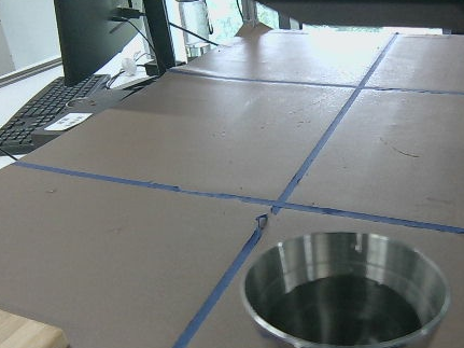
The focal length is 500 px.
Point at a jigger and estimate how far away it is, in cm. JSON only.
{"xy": [347, 308], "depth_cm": 17.6}
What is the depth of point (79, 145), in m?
0.732
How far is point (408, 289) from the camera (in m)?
0.170
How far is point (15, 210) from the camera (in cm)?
58.3
